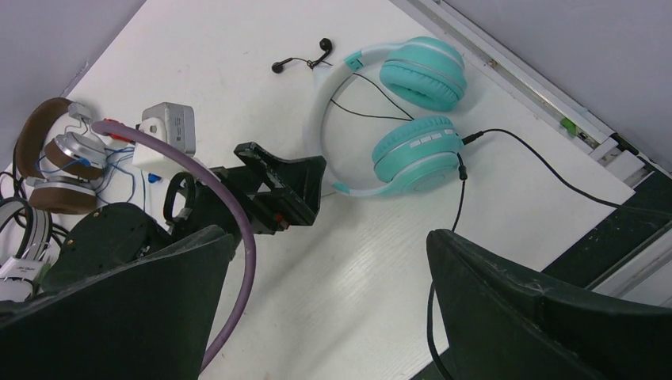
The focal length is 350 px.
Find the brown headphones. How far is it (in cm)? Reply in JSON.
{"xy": [63, 194], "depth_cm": 49.6}
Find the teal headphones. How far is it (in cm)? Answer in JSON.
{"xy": [414, 156], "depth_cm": 31.8}
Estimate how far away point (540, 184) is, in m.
0.345
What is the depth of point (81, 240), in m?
0.214
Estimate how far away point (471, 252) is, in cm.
10.4
